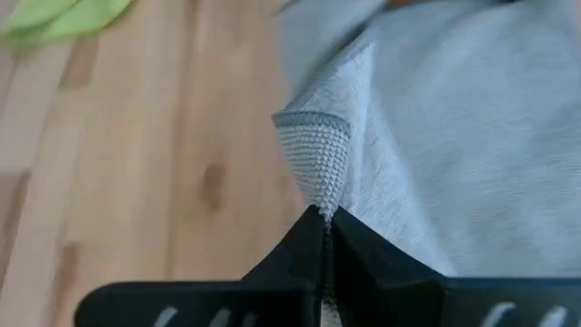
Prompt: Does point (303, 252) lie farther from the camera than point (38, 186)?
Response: No

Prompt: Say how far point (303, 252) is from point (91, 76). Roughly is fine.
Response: 271 mm

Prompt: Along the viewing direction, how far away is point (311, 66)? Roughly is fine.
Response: 207 mm.

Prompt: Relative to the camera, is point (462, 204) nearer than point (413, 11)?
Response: Yes

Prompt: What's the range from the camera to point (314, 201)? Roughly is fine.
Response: Its depth is about 106 mm.

